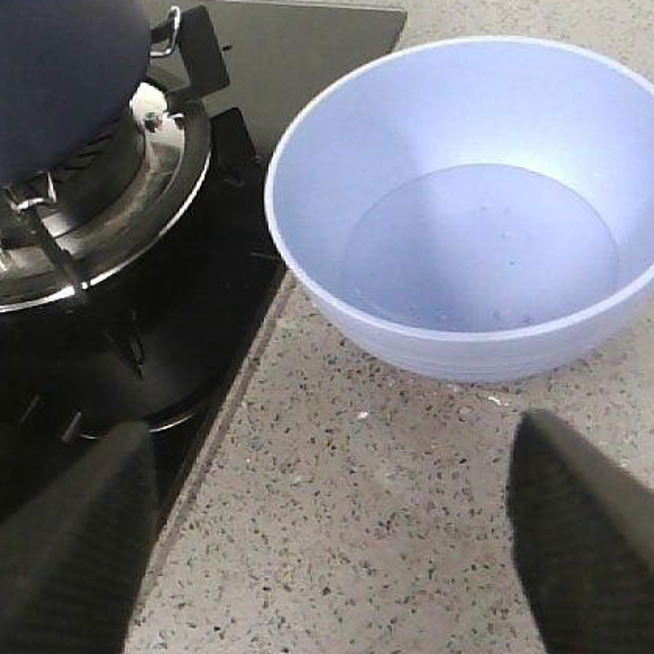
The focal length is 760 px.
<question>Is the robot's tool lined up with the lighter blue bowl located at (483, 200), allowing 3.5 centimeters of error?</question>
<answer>no</answer>
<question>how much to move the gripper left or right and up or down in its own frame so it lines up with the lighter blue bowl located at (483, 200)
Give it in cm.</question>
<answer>right 6.7 centimeters; down 2.2 centimeters</answer>
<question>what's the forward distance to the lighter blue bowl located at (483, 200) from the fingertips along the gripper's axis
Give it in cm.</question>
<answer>22.6 centimeters</answer>
